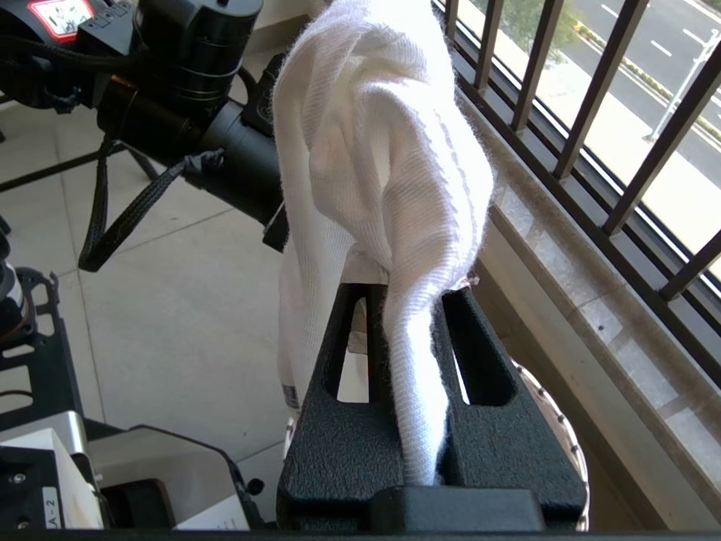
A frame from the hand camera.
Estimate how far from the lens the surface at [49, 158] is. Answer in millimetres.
~1429 millimetres
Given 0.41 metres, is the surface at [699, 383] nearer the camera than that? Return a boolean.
false
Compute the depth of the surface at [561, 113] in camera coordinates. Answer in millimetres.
~845 millimetres
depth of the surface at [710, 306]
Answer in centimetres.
~68.9 centimetres
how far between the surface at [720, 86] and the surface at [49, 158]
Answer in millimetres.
~1598 millimetres
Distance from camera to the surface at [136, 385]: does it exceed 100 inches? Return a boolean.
false
